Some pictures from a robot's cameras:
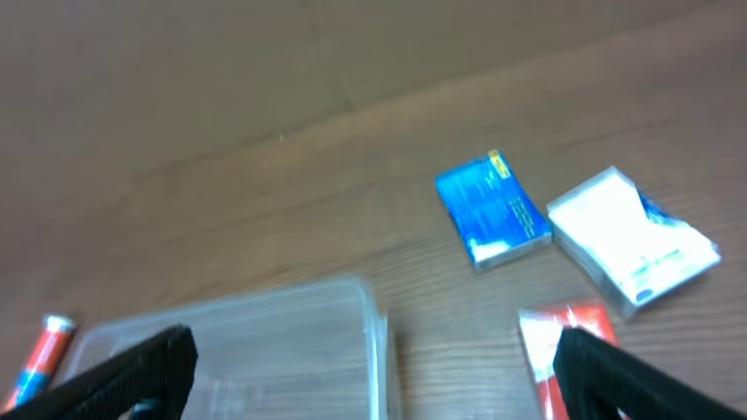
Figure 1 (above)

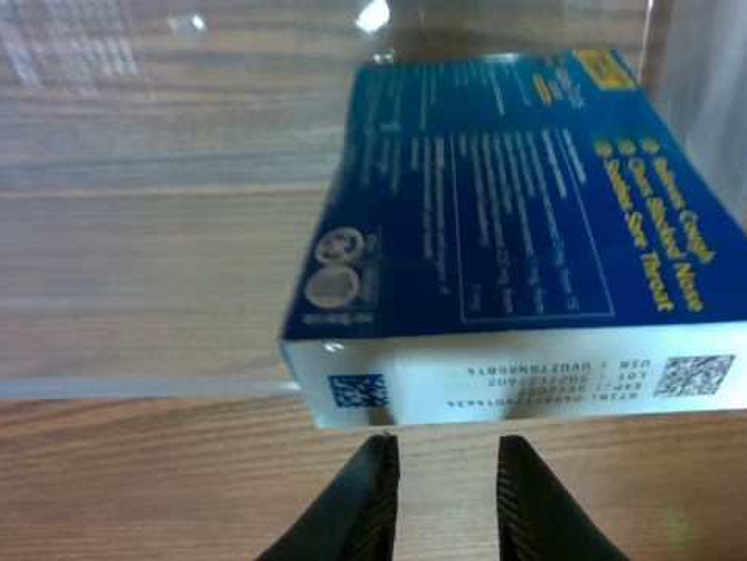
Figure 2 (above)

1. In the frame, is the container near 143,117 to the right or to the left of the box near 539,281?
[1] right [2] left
[2]
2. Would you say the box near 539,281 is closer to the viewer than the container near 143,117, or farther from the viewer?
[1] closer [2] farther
[1]
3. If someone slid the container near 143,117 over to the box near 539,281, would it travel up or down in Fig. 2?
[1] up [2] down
[2]
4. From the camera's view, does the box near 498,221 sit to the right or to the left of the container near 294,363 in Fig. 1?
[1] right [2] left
[1]
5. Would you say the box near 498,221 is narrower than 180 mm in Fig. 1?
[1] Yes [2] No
[1]
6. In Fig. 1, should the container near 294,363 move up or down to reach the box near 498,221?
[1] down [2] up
[2]
